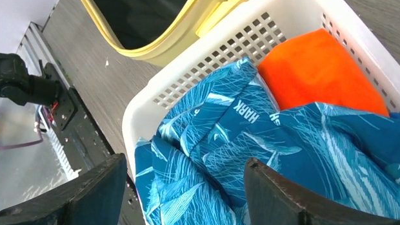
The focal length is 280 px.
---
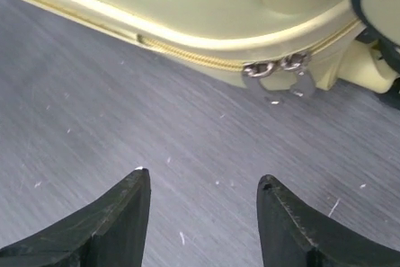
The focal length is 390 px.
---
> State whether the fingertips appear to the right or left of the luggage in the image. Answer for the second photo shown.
left
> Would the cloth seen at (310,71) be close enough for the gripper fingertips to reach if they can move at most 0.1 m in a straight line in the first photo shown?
no
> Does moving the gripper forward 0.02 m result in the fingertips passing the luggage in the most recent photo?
yes
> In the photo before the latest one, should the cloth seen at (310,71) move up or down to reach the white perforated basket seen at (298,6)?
up
